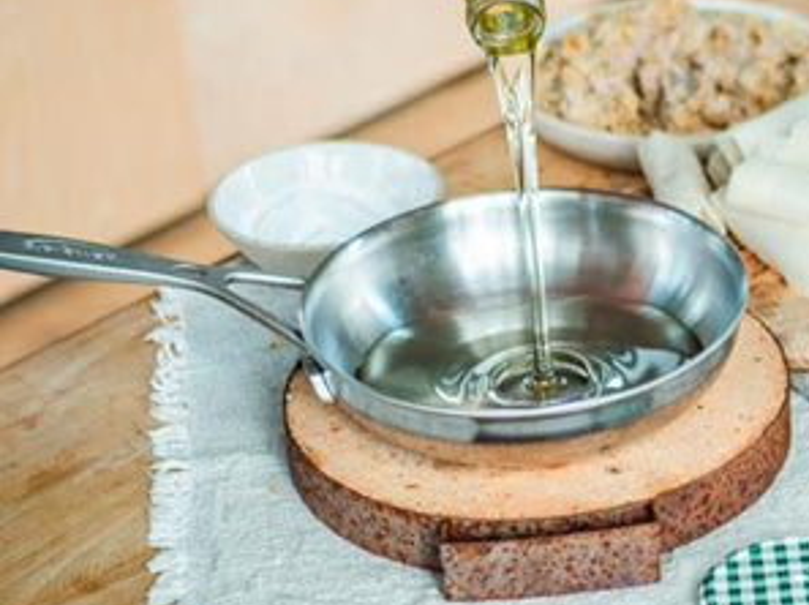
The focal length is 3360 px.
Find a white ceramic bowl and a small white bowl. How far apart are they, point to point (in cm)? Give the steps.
White ceramic bowl: pixel (627, 143), depth ≈ 200.5 cm
Small white bowl: pixel (317, 200), depth ≈ 195.8 cm
Offset in the image plane ≈ 18.4 cm
Depth offset = 200.5 - 195.8 = 4.7 cm
Straight-line distance = sqrt(offset in the image plane^2 + depth offset^2) = sqrt(18.4^2 + 4.7^2) = 19.0 cm
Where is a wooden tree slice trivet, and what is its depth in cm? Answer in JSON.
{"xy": [548, 486], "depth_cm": 166.4}
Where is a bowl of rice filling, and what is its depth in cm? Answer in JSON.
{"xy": [671, 72], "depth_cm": 205.4}
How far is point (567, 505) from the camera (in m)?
1.651
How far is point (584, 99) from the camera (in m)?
2.040
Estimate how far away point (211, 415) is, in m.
1.808
